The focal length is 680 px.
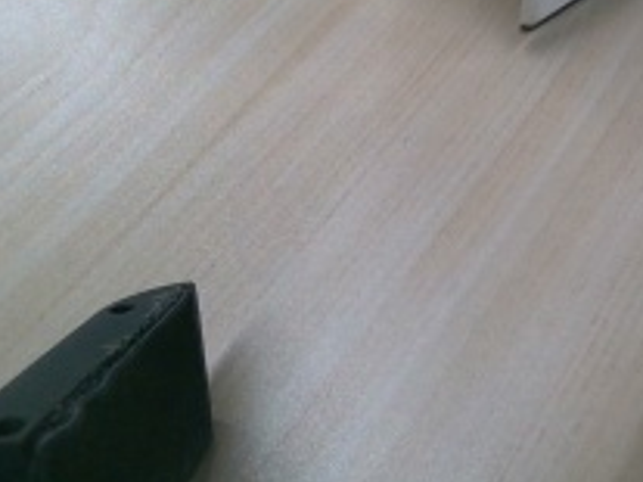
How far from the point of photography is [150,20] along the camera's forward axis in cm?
15.1

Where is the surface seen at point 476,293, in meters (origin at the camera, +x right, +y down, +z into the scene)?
(0.026, 0.009, 0.109)

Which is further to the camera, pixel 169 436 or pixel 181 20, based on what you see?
pixel 181 20

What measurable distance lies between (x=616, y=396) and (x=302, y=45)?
9.2 centimetres

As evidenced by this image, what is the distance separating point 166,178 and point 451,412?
0.07m

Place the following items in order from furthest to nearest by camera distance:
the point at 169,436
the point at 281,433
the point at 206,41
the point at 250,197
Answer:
the point at 206,41
the point at 250,197
the point at 281,433
the point at 169,436

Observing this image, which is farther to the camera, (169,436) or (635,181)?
(635,181)

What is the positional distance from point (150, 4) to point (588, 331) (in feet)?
0.37

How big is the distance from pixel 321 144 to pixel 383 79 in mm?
20

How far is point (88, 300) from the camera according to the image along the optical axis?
0.389 ft

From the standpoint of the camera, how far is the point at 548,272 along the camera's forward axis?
109 mm

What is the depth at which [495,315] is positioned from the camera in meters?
0.11

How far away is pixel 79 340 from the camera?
0.08m

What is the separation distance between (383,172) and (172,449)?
0.209ft

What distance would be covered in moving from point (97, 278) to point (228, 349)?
27 millimetres

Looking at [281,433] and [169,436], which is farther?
[281,433]

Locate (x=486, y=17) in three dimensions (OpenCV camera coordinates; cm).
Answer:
(3.5, -4.7, 14.1)

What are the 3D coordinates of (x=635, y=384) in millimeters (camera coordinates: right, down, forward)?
(49, 22, 98)

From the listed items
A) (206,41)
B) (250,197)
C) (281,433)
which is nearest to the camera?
(281,433)

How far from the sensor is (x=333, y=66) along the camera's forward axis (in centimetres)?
13.9

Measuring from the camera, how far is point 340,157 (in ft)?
0.42

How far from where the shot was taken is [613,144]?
0.395 ft

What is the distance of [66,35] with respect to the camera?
152 millimetres
